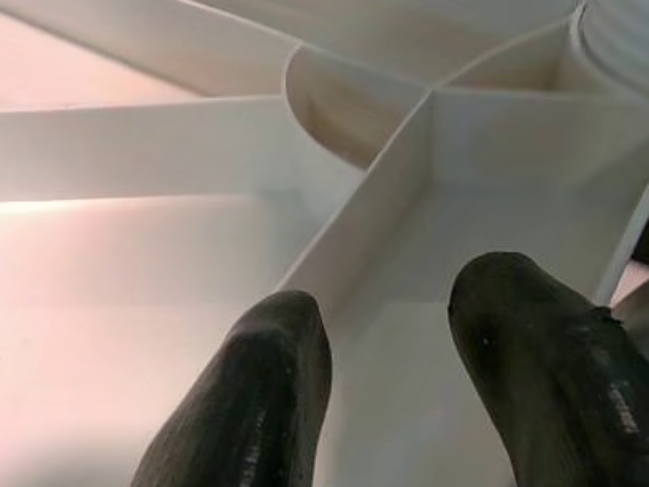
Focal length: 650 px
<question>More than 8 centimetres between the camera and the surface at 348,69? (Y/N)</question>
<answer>Y</answer>
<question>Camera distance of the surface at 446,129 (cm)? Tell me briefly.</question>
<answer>17.0 centimetres.</answer>
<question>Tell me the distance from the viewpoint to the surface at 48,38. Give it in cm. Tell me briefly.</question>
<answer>Approximately 22.5 centimetres.</answer>
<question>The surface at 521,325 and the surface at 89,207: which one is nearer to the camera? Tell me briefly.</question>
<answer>Looks like the surface at 521,325.</answer>
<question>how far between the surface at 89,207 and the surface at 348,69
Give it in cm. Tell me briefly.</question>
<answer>Around 9.1 centimetres.</answer>
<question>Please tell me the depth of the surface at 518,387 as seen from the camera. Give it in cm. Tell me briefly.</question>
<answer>Its depth is about 7.7 centimetres.</answer>
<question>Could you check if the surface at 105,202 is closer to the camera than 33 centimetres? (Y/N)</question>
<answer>Y</answer>
